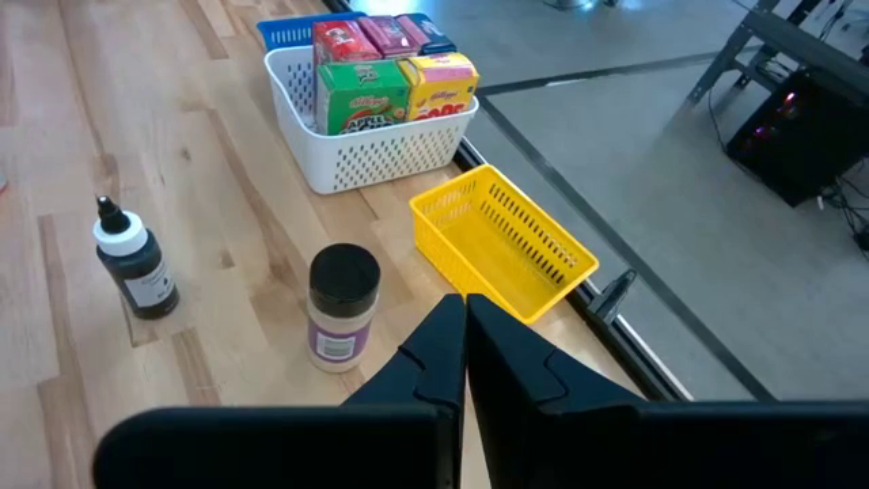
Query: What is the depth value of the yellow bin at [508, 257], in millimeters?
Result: Approx. 455 mm
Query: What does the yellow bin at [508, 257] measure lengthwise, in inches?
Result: Approx. 6.3 in
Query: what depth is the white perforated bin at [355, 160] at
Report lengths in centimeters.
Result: Approx. 42.5 cm
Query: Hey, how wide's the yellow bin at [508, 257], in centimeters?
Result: Approx. 11.4 cm
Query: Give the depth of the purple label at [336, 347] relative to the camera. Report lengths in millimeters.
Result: Approx. 317 mm
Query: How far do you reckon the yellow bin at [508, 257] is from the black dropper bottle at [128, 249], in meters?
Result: Approx. 0.323 m
